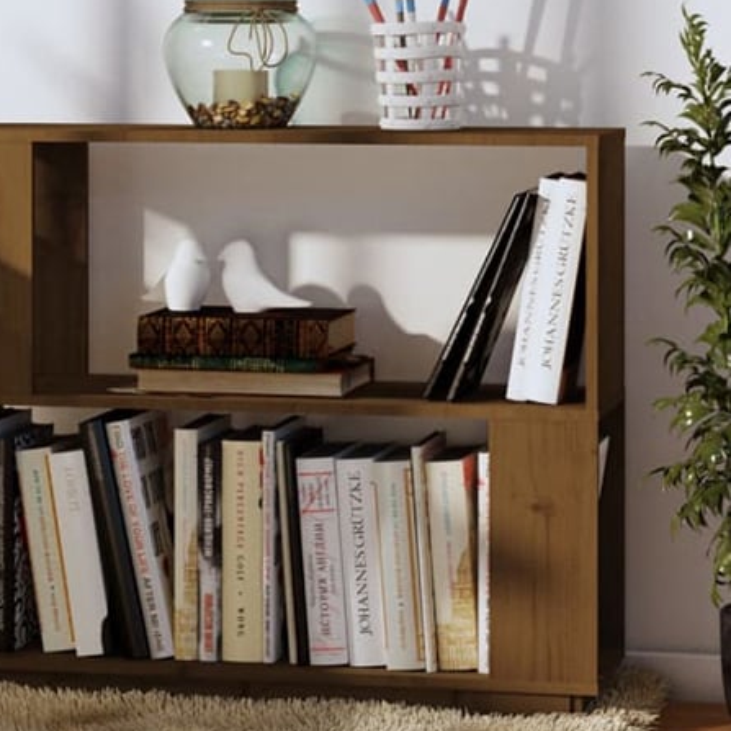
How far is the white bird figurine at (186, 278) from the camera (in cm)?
508.7
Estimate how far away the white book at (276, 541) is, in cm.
498.4
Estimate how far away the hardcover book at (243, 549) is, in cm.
500.8
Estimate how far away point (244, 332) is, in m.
5.00
